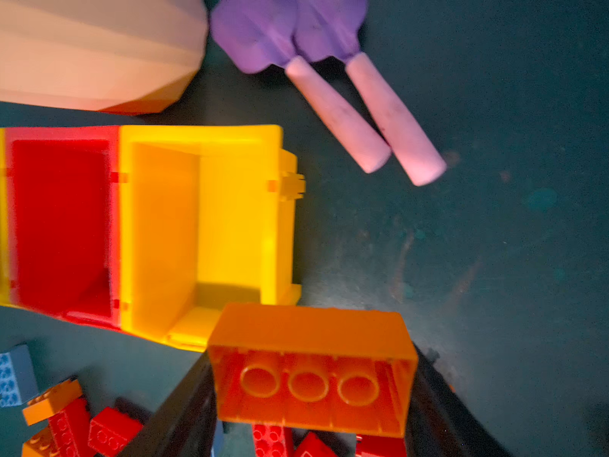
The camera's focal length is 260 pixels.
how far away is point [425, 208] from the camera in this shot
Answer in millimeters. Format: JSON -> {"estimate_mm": 209}
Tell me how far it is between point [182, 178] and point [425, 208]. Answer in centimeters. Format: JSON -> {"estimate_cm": 21.0}
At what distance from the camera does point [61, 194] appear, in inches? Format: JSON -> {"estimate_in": 9.3}
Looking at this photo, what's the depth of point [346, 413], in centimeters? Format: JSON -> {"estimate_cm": 7.8}
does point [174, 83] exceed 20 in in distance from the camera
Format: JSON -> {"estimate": false}
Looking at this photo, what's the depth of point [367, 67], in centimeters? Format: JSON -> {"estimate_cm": 18.1}
